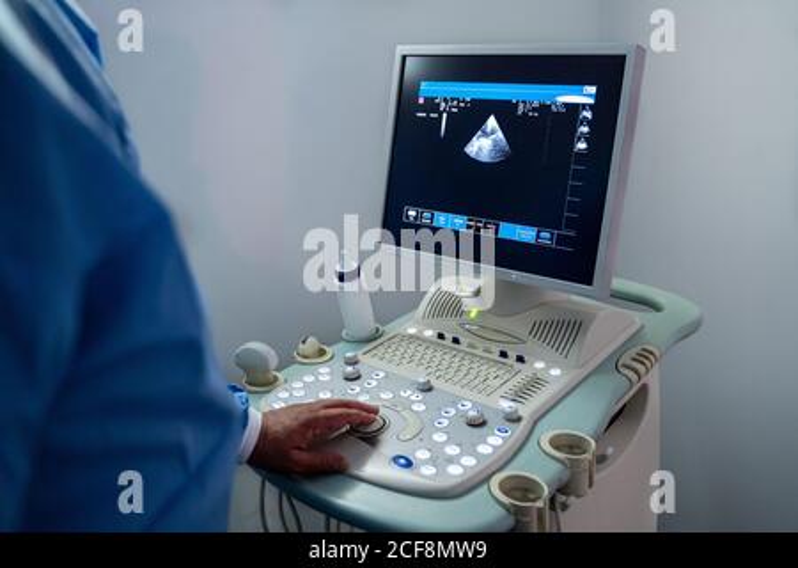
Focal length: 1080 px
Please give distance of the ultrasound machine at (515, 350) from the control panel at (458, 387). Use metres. 0.12
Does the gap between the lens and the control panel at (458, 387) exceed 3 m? No
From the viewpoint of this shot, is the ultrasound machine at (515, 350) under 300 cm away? Yes
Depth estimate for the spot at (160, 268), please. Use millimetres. 957
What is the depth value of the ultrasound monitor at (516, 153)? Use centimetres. 146
